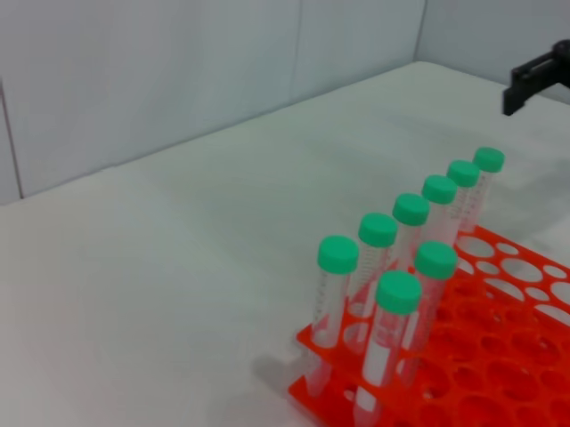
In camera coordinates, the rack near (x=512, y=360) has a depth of 32 cm.
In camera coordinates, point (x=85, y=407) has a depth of 32 cm.
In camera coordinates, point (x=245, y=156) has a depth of 62 cm.
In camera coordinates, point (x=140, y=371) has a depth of 35 cm.
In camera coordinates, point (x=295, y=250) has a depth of 48 cm.
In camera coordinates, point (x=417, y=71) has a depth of 96 cm.
